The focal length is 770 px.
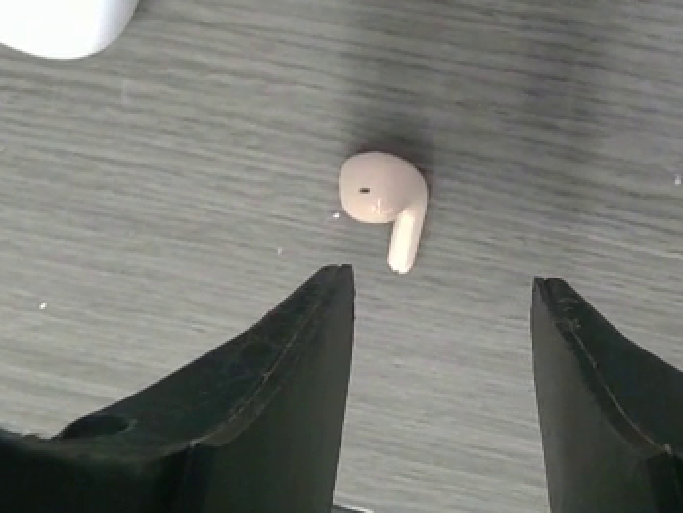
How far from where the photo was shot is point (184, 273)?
0.659 ft

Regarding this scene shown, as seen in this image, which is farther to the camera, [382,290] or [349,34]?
[382,290]

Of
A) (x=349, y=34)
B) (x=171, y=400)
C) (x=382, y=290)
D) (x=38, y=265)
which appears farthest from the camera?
(x=38, y=265)

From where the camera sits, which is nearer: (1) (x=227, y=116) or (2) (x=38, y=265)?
(1) (x=227, y=116)

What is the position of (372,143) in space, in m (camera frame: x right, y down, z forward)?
(0.007, -0.024, 0.164)

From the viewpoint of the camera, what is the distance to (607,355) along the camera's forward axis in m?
0.097

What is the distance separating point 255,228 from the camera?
18.6 centimetres

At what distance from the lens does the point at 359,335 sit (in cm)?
19.8

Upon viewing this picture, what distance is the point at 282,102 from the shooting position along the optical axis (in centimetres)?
16.4

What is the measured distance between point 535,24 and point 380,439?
126mm

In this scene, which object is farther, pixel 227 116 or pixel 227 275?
pixel 227 275

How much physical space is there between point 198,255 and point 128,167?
0.027 m

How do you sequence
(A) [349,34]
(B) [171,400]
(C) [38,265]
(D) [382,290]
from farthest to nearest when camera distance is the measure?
(C) [38,265]
(D) [382,290]
(A) [349,34]
(B) [171,400]

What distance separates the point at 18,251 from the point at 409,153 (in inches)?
4.36

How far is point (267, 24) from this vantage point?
155mm

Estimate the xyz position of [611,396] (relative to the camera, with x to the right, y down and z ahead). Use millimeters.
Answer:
(30, 16, 84)

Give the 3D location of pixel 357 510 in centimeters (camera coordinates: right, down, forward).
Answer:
(0.6, 7.7, 24.1)

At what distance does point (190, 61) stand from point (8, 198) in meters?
0.068

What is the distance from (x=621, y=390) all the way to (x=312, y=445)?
0.152ft

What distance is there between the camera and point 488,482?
0.218m

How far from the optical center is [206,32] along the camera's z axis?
0.160m

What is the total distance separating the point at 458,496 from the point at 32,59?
16.0 cm

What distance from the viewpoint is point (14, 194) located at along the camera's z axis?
20.0cm
